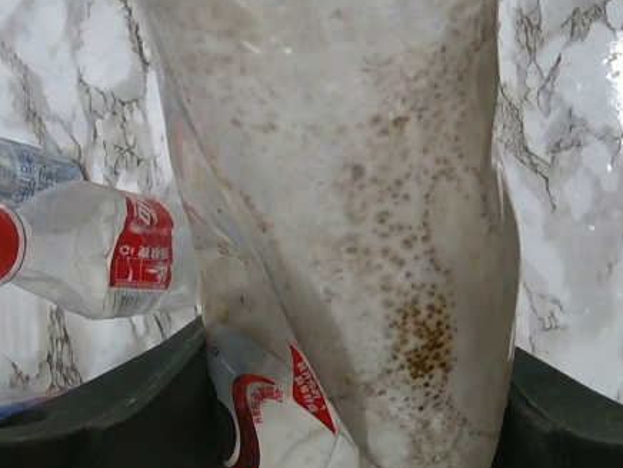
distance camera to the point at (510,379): 86 millimetres
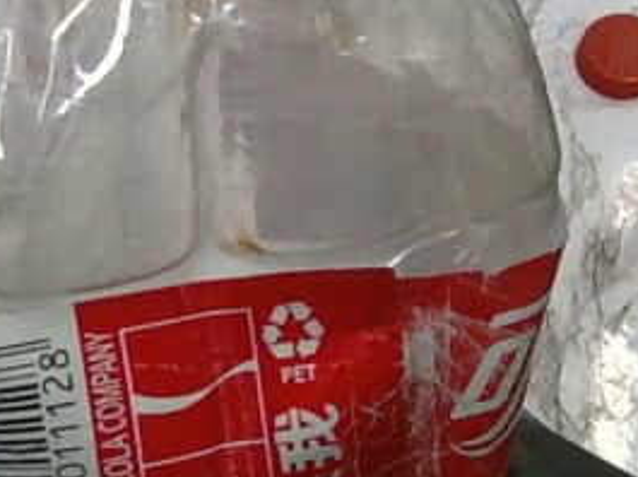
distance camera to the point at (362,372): 74 millimetres
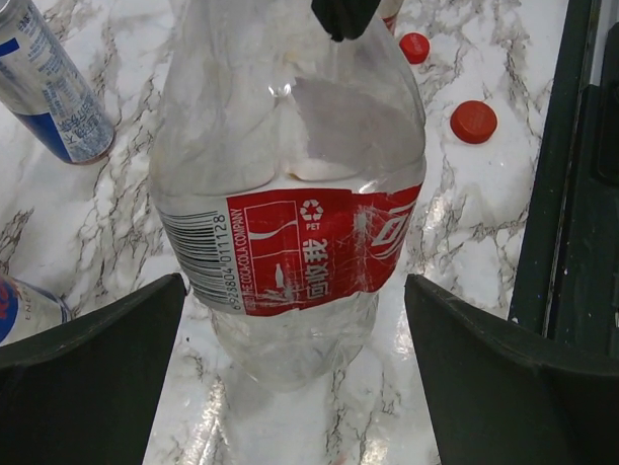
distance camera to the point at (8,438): 65 millimetres
